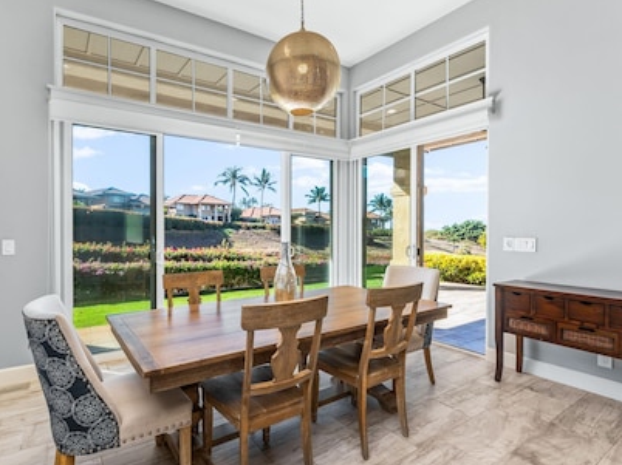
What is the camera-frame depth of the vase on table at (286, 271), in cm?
225.0
